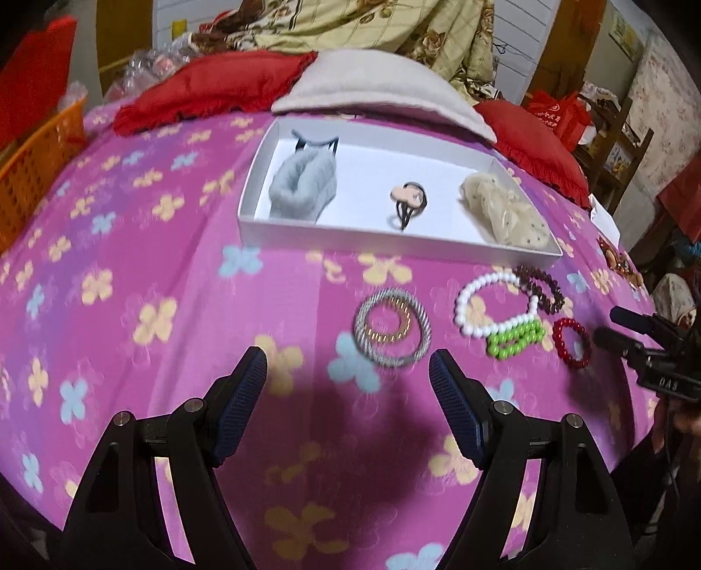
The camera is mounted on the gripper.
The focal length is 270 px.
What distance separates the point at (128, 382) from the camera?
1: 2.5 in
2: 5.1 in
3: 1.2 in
2
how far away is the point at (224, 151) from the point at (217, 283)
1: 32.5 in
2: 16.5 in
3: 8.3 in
3
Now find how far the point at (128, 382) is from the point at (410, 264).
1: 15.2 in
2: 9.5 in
2
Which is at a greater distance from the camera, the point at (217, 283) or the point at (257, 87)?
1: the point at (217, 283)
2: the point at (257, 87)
2
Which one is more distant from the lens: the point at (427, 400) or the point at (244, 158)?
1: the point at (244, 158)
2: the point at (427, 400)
1
